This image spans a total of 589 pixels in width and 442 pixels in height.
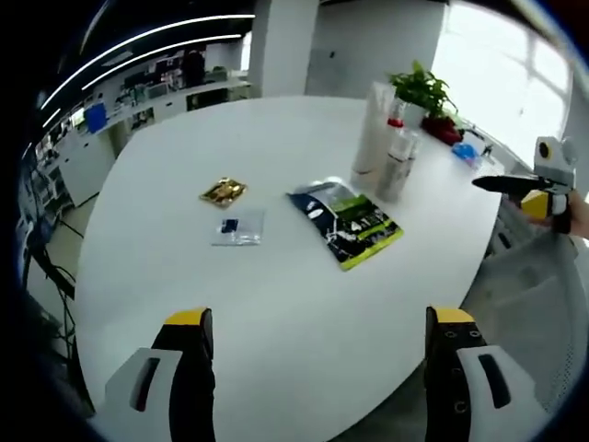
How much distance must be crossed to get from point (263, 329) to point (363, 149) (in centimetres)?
28.2

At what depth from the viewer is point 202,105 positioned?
6.758 feet

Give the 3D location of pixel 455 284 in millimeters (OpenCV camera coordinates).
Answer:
(202, 81, 216)

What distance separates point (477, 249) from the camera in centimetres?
26.9

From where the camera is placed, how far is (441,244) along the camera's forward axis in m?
0.267

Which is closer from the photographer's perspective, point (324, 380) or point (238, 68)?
point (324, 380)

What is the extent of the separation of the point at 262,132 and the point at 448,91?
227.3cm

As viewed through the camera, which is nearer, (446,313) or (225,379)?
(446,313)

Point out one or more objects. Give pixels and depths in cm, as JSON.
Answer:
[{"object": "counter", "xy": [166, 183], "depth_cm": 29.3}]

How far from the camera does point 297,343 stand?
15.7 centimetres

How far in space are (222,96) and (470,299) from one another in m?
3.161

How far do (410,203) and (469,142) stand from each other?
2.229ft

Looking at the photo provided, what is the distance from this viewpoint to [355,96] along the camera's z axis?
2.367 m

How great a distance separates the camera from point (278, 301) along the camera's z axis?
18.4cm

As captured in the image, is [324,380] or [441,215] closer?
[324,380]

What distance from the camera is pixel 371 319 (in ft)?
0.592

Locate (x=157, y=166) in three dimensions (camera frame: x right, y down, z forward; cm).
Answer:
(-37.2, -14.5, 33.7)

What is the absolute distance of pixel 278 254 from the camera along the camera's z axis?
0.224 meters
